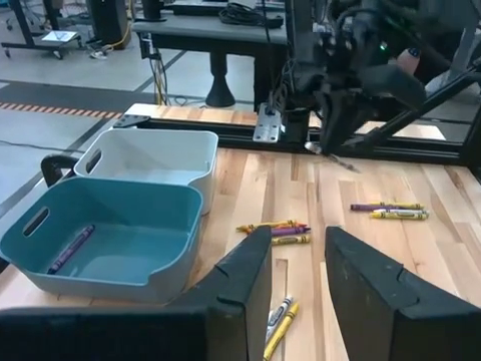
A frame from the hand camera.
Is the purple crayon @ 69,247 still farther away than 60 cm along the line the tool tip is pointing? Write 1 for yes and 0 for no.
0
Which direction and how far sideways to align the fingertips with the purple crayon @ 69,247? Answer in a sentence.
Relative to the jaws, the side-to-side position of the purple crayon @ 69,247 is 280 mm left.
